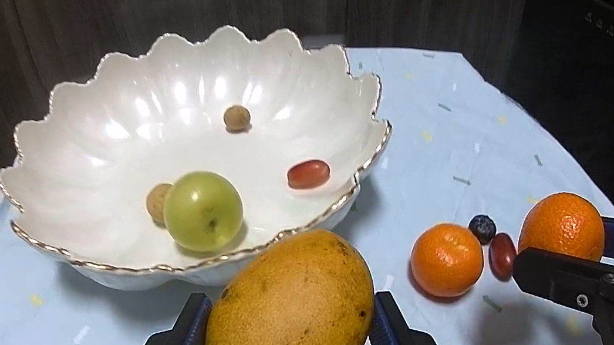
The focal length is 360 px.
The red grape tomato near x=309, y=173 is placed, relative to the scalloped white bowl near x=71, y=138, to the right in this shot.
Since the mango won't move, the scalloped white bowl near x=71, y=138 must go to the right in the image to meet it.
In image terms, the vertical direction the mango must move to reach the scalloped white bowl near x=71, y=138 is up.
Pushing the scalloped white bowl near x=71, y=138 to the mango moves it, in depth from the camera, closer
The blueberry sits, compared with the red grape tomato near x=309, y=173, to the right in the photo.
